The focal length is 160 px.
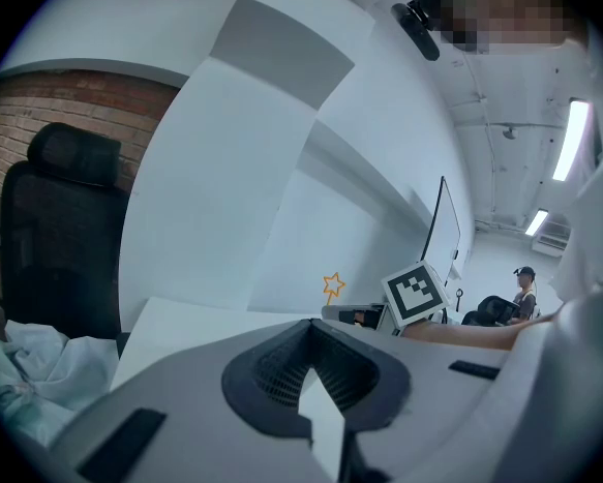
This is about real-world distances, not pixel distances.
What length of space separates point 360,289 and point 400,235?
1.868 feet

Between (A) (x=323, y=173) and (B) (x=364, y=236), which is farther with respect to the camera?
(B) (x=364, y=236)

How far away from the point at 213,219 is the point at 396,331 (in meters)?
0.46

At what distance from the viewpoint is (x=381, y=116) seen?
2.001ft

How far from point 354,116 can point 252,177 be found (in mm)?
519

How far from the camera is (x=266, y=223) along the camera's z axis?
459 mm

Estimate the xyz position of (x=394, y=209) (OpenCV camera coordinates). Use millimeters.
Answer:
(687, -241, 1037)

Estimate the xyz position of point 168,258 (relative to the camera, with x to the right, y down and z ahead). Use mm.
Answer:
(-363, 43, 351)

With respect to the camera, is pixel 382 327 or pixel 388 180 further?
pixel 388 180

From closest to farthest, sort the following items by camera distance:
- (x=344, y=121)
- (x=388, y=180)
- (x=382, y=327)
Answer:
1. (x=382, y=327)
2. (x=344, y=121)
3. (x=388, y=180)

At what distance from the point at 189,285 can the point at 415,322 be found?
1.721 ft

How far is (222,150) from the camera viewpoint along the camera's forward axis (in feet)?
1.19

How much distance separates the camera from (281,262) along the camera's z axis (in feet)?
2.35

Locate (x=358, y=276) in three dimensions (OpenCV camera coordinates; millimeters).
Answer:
(382, 237, 995)

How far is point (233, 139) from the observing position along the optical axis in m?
0.36

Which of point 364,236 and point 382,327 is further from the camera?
point 364,236

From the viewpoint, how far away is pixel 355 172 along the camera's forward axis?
77.7cm

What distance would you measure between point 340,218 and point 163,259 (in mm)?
773

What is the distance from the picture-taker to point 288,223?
692 millimetres

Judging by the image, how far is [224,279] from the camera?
1.425 ft

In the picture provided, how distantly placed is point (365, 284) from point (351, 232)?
45.0 cm

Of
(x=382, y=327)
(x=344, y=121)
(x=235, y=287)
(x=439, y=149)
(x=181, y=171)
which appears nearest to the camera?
(x=382, y=327)

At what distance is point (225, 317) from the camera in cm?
41.1
